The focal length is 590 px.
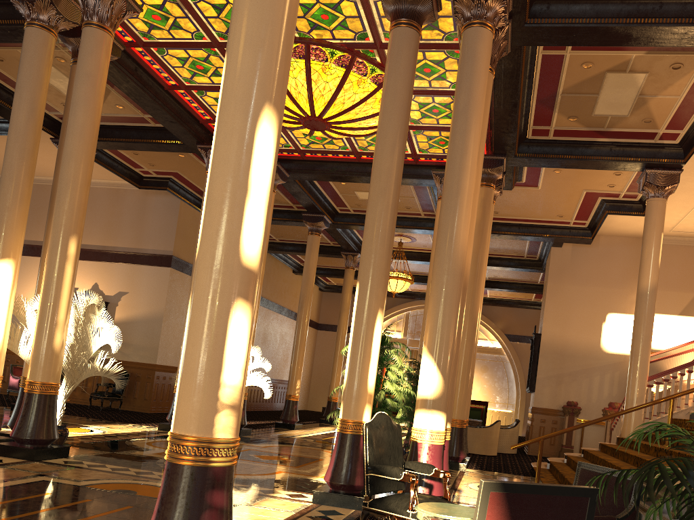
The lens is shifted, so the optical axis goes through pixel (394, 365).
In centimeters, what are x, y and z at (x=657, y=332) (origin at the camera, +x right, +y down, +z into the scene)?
(708, -86, 1586)

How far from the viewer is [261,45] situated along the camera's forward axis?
10.2 ft

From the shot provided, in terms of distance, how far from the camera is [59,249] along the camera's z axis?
7.14 meters

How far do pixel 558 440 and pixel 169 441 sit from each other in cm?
1453

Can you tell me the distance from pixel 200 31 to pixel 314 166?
4598 millimetres

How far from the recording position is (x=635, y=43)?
7.31 metres

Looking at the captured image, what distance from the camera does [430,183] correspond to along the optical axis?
1286 centimetres

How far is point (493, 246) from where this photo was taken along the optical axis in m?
18.5

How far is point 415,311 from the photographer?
93.7ft

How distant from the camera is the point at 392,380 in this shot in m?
7.22

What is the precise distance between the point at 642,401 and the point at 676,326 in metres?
6.15

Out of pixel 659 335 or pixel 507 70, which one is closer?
pixel 507 70

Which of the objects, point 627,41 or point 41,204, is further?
point 41,204

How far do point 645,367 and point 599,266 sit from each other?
6480mm

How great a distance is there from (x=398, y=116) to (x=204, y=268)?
4.27 m

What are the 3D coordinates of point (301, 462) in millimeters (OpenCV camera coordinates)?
(-1448, 1563, 9466)

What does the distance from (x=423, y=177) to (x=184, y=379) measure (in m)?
10.6

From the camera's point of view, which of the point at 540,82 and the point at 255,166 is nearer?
the point at 255,166

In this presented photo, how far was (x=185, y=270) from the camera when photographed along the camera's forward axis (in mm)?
16828

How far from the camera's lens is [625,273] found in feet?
53.5

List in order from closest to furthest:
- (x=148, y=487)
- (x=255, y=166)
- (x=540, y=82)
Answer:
(x=255, y=166)
(x=148, y=487)
(x=540, y=82)

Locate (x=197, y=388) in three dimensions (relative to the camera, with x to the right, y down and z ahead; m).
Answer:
(-0.99, 0.12, 3.00)

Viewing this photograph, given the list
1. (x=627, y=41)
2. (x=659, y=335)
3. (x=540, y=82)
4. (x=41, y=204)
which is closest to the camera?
(x=627, y=41)
